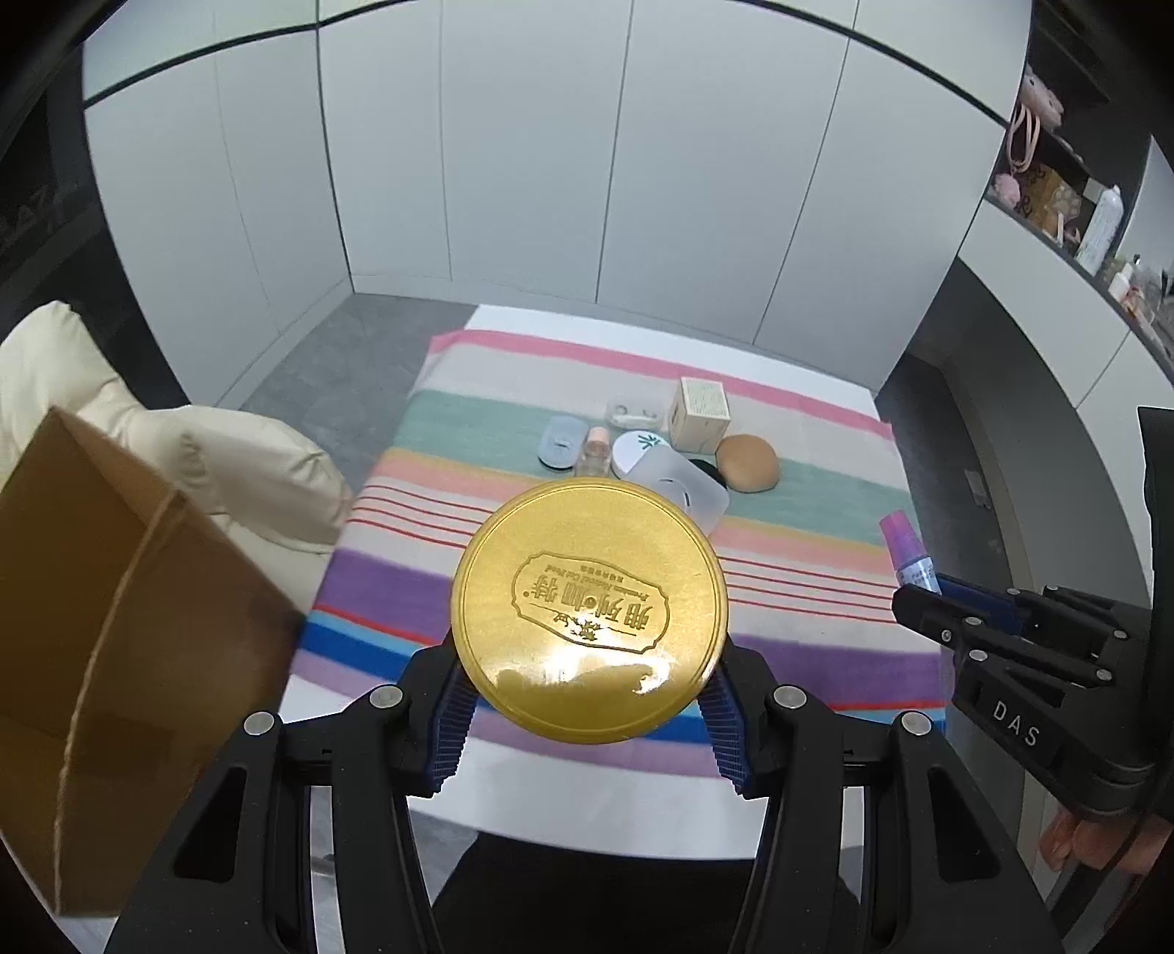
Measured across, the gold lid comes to 6 cm.
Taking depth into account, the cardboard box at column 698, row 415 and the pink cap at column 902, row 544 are 23 cm apart.
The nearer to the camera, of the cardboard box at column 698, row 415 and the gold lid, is the gold lid.
